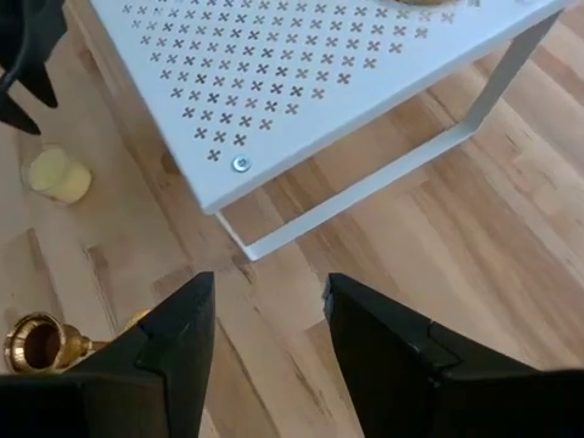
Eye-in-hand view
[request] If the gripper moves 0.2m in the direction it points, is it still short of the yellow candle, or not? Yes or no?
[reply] Yes
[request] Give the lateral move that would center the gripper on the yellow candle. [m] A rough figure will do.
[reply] 0.18m to the left to line up with the yellow candle.
